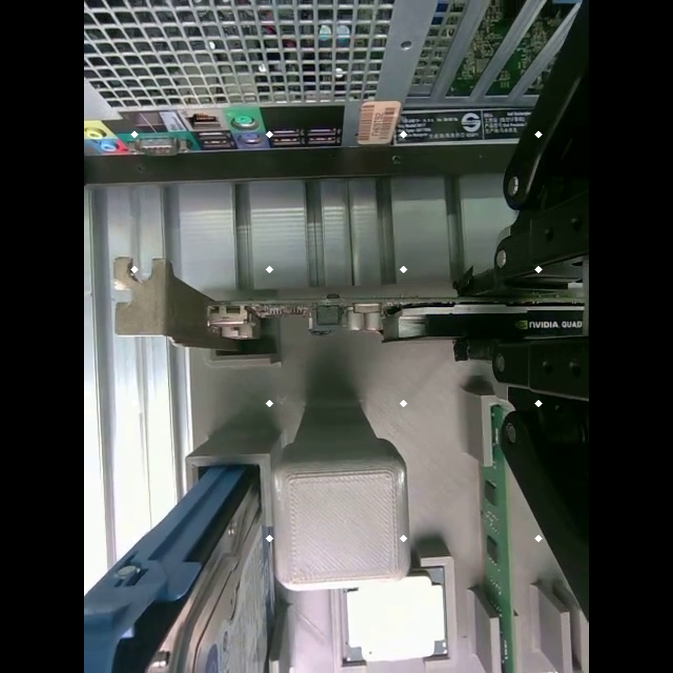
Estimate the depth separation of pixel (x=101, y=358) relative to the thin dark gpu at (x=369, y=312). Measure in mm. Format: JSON {"value_mm": 83}
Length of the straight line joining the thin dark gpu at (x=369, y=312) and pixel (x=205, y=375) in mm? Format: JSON {"value_mm": 121}
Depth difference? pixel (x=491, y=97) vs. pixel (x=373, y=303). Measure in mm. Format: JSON {"value_mm": 68}
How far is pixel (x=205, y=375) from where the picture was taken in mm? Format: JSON {"value_mm": 227}
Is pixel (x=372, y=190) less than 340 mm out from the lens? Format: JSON {"value": true}
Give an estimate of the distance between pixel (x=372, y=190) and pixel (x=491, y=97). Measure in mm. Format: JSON {"value_mm": 76}
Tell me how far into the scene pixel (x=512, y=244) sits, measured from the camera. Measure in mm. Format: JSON {"value_mm": 100}
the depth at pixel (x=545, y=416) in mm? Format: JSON {"value_mm": 95}
